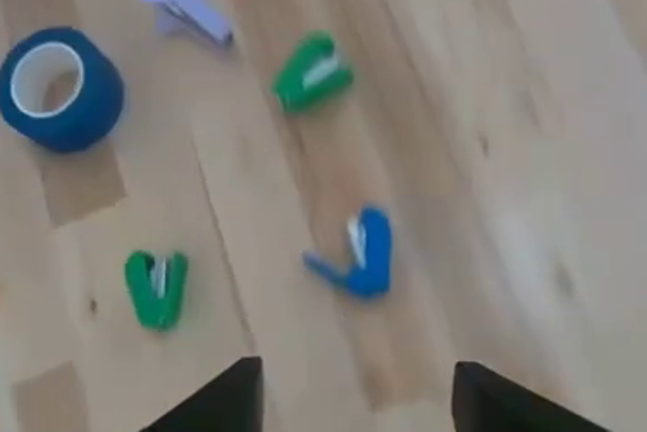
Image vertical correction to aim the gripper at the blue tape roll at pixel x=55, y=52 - up
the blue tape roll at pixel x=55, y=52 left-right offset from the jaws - left by 0.145 m
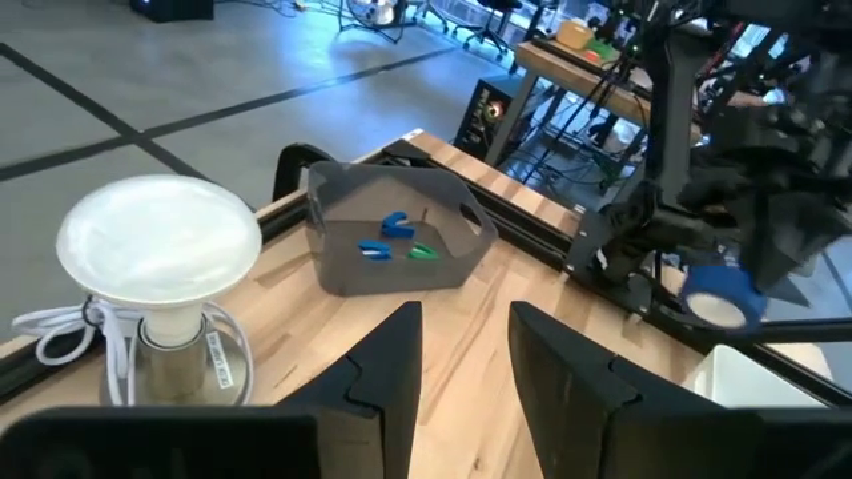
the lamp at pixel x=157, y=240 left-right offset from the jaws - left by 0.150 m
